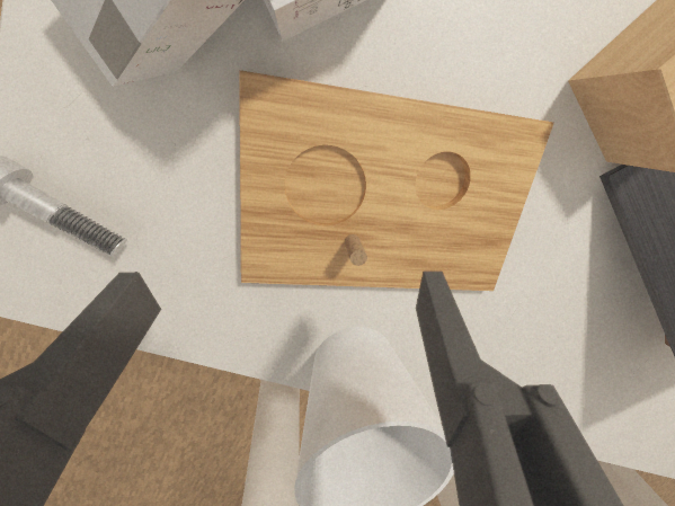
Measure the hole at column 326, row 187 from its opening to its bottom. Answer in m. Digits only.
0.004
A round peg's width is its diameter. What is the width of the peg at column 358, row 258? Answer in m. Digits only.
0.009
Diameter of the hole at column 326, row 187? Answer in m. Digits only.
0.046
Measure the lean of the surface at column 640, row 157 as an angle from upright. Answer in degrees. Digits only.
0
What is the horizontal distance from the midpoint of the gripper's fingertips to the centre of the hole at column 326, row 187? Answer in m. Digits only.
0.032
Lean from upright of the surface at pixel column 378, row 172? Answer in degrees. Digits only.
90
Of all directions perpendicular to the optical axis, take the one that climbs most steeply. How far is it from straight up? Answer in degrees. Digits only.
64
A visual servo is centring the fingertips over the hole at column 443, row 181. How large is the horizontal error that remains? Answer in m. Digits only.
0.094
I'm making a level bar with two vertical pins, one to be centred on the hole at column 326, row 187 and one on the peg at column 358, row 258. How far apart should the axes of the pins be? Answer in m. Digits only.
0.037
